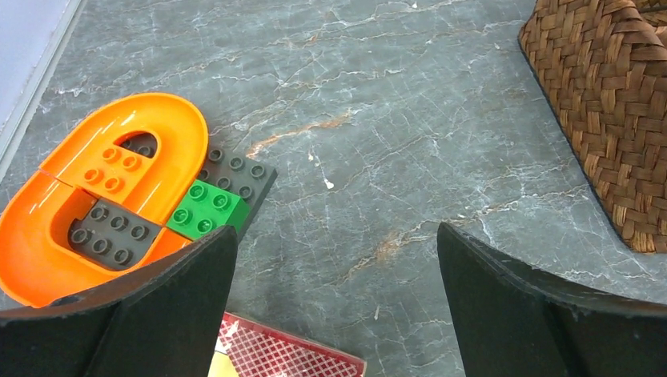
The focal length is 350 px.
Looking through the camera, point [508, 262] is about 9.8cm away.
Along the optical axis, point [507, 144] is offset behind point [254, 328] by 5.9cm.
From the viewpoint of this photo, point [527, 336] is 7.6cm away.
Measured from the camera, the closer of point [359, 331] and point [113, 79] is point [359, 331].
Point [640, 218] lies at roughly 18.2cm from the camera.
